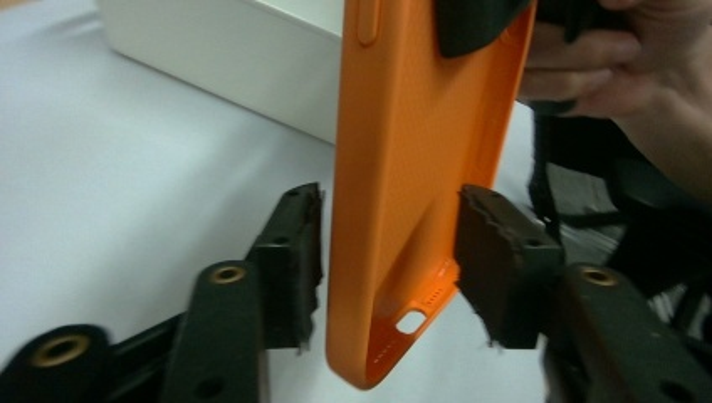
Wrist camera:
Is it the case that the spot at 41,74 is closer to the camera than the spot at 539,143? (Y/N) Y.
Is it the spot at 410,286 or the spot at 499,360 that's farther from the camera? The spot at 499,360, I'd say.
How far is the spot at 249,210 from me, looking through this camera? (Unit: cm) Maybe 24.7 cm.
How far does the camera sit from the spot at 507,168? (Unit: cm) Around 36.3 cm.
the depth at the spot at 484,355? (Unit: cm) Roughly 22.5 cm.
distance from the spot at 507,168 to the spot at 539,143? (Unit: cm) Around 4.0 cm, point to point.
